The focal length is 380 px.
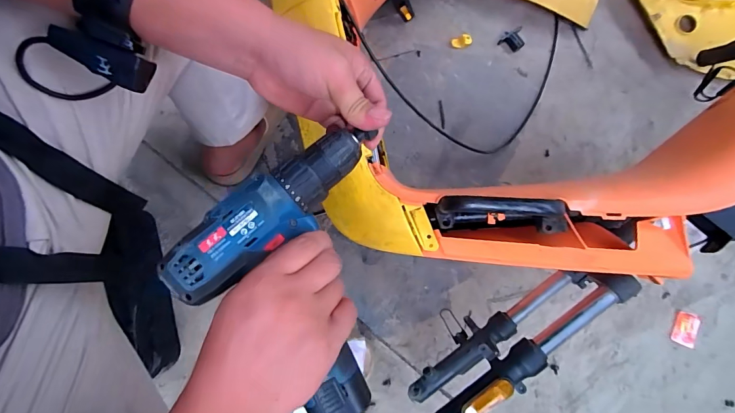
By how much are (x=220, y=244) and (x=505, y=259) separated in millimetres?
329

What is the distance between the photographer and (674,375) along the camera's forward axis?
703mm

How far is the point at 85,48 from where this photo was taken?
0.974 feet

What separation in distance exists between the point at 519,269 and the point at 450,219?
340mm

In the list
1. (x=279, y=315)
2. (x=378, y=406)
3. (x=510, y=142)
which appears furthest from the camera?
(x=510, y=142)

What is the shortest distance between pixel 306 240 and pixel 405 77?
0.612 meters

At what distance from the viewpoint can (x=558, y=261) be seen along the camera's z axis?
1.444 ft

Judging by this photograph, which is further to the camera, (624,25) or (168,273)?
(624,25)

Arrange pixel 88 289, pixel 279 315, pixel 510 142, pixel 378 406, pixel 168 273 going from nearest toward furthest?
1. pixel 279 315
2. pixel 168 273
3. pixel 88 289
4. pixel 378 406
5. pixel 510 142

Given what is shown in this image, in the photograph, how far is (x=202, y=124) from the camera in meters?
0.559

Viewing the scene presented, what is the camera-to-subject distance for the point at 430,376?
0.613 meters

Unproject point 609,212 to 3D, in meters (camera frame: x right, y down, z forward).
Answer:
(0.271, 0.006, 0.419)

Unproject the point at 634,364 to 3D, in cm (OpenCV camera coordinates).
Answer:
(50.3, 29.9, 70.8)

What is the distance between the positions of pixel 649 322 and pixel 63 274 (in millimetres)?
918

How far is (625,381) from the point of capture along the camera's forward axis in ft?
2.299

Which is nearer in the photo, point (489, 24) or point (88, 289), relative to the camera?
point (88, 289)

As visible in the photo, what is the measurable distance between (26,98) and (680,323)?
3.402 feet

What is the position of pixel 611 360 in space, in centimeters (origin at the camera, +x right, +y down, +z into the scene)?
(45.8, 29.0, 70.5)

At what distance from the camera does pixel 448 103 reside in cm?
79.0

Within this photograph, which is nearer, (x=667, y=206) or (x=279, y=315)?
(x=279, y=315)

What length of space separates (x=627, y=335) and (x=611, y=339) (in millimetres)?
35

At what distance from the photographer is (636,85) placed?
81.1cm

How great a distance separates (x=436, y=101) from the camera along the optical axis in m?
0.789
